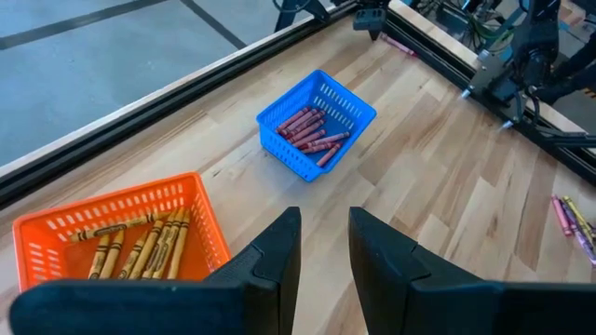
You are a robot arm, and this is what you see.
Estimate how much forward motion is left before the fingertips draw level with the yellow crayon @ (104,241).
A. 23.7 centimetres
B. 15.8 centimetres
B
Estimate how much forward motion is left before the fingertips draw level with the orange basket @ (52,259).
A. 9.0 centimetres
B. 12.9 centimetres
B
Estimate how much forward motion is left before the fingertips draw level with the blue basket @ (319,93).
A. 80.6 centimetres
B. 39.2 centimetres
B
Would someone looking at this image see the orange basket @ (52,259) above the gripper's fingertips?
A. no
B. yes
A
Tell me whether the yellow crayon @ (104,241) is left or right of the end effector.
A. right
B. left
B
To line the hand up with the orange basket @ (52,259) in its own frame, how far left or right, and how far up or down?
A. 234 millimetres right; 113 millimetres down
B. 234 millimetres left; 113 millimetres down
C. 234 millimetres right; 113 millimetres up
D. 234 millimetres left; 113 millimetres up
B
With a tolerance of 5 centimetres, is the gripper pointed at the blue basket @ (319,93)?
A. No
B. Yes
B
